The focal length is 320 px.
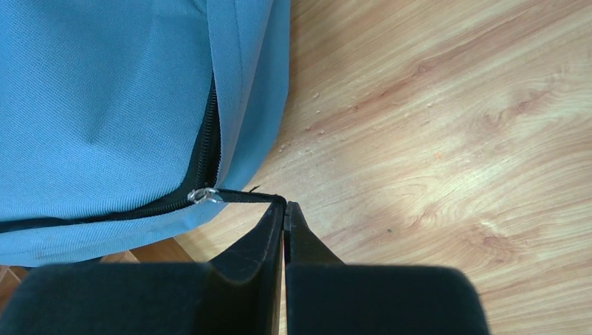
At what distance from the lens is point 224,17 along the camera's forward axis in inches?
5.68

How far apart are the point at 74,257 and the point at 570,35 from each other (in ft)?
1.09

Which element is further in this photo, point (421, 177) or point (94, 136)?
point (421, 177)

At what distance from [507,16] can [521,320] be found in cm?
23.0

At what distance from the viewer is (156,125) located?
160mm

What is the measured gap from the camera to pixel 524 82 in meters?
0.21

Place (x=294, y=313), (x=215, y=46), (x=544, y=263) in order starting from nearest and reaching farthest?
1. (x=294, y=313)
2. (x=215, y=46)
3. (x=544, y=263)

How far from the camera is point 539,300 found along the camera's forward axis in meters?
0.24

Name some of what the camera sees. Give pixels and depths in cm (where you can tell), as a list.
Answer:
- bag [100,102]: 15.6 cm
- thin black zipper pull cord [243,197]
- silver slider [203,195]: 16.3 cm

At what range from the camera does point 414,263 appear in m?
0.27

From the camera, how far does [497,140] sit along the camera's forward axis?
223 mm

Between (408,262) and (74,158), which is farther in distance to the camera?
(408,262)

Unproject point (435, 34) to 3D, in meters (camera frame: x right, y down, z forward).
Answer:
(0.097, -0.093, 0.219)

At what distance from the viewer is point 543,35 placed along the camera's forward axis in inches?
7.87

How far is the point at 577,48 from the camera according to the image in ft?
0.65

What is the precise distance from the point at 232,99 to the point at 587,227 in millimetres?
257

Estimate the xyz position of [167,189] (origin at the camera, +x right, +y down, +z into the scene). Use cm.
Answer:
(-6.6, 1.1, 16.2)
